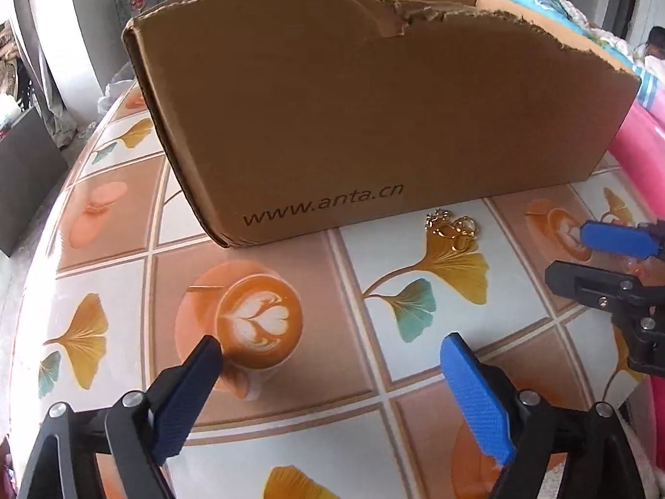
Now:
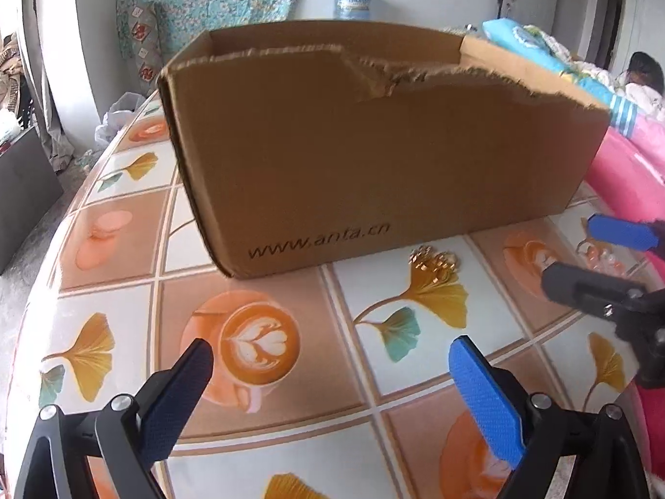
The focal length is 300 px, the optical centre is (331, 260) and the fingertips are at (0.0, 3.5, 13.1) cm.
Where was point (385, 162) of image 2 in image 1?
[396, 113]
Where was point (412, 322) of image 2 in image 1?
[427, 296]
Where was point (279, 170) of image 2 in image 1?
[270, 124]
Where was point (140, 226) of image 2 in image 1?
[134, 196]
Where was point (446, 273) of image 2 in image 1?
[465, 241]
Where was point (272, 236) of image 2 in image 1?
[270, 201]
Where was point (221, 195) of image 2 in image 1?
[206, 156]
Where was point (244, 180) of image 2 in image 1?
[230, 137]
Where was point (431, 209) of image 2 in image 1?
[448, 169]
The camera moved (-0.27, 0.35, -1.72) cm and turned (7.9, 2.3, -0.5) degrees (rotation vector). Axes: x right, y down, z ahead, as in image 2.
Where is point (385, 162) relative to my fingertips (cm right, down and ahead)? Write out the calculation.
Same point in image 1: (396, 113)
Lens distortion: too large to triangulate
Estimated depth ≈ 12.7 cm
Right of the camera ≈ 2.4 cm
Down from the camera ≈ -4.4 cm
Offset = (right, down, depth) - fingertips = (2.4, -4.4, 12.7) - (0.0, 3.5, 13.1) = (2.4, -7.9, -0.4) cm
Between the fingers? no
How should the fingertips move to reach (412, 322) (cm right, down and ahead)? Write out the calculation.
Same point in image 1: (427, 296)
Lens distortion: small
Corrected for the turn = (427, 296) rotated by (-7.9, -2.3, 0.5) degrees = (416, 339)
Disparity in y = 339 - 322 = 17 px
Pixels from centre = 339 - 260 = 79 px
Depth = (focal length × move down - pixels from centre × move ahead) / disparity = (300 × 0.35 - 79 × (-1.72)) / 17 = (105 - (-135.88)) / 17 = 240.88 / 17 = 14.2 cm
Right of the camera ≈ 4.0 cm
Down from the camera ≈ 3.1 cm
Offset = (right, down, depth) - fingertips = (4.0, 3.1, 14.2) - (0.0, 3.5, 13.1) = (4.0, -0.4, 1.1) cm
Between the fingers? maybe
